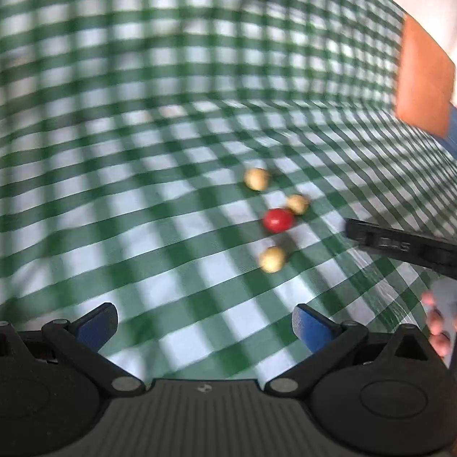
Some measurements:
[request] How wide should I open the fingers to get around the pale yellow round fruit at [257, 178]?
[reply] ~3.2 cm
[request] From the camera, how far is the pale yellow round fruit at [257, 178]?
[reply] ~32.0 cm
